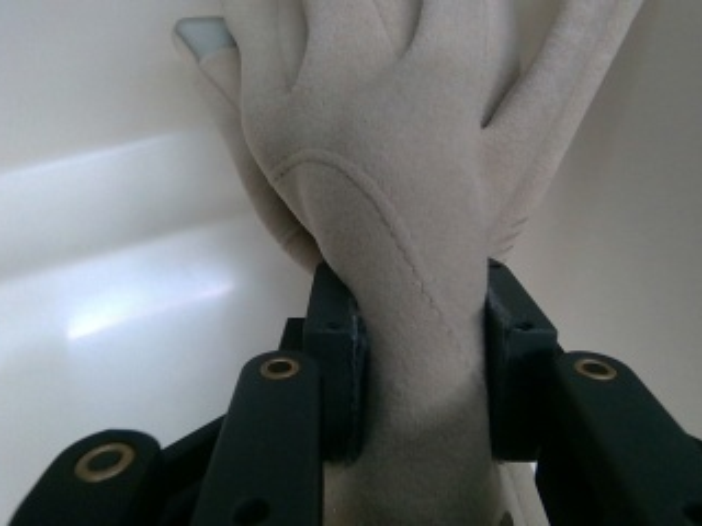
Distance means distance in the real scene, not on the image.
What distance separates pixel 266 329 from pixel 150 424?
57mm

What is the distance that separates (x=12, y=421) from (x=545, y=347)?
19.3cm

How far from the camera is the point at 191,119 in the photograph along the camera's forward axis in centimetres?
22.7

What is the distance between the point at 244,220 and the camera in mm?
220

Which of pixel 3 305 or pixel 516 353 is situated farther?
pixel 3 305

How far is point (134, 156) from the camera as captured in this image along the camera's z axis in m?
0.220

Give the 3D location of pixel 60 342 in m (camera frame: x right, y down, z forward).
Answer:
(-0.114, 0.032, 0.190)

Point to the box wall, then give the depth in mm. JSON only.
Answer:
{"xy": [55, 220], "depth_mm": 206}

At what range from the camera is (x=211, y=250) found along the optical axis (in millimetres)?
213

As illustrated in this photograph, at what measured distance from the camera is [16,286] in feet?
0.640

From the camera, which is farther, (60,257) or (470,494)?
(60,257)

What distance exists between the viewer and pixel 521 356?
0.253ft

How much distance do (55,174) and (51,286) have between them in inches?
1.99

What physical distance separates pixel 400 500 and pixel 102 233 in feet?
0.588

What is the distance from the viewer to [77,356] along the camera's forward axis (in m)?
0.190

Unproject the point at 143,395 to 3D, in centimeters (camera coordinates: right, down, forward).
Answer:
(-8.1, 5.2, 18.9)

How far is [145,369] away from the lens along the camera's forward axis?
0.630 feet

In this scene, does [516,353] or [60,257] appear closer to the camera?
[516,353]

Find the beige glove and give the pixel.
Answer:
[395,220]
